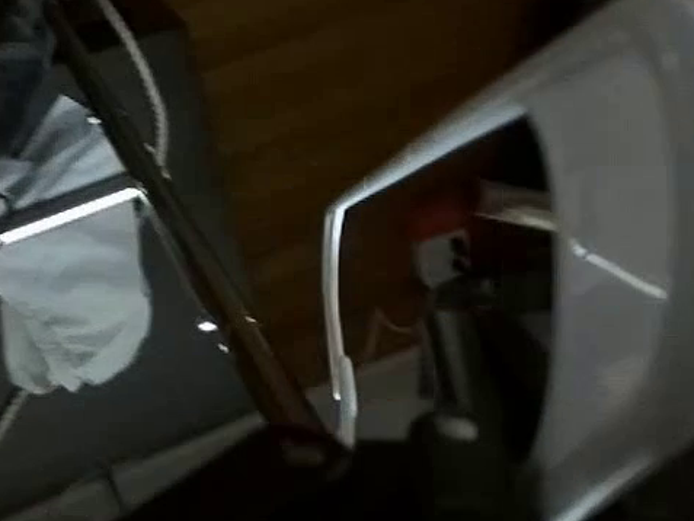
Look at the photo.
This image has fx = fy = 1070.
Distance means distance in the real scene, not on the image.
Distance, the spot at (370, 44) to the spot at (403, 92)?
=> Measured point to point, the spot at (370, 44) and the spot at (403, 92) are 13 cm apart.
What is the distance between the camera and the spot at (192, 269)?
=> The distance between the lens and the spot at (192, 269) is 68 cm.
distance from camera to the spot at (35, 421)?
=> The distance between the lens and the spot at (35, 421) is 138 cm.
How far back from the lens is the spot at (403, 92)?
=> From the look of it, the spot at (403, 92) is 206 cm from the camera.
